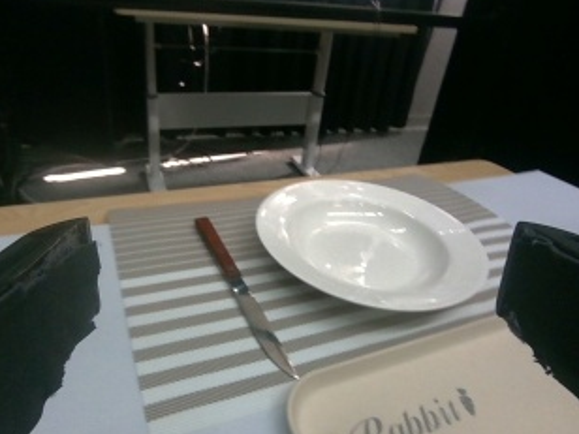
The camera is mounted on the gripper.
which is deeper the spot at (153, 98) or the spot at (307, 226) The spot at (153, 98) is the more distant one.
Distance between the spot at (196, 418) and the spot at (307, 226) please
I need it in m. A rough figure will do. Close to 0.23 meters.
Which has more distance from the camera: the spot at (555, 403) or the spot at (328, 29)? The spot at (328, 29) is farther.
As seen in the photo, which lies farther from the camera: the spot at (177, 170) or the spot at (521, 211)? The spot at (177, 170) is the farther one.
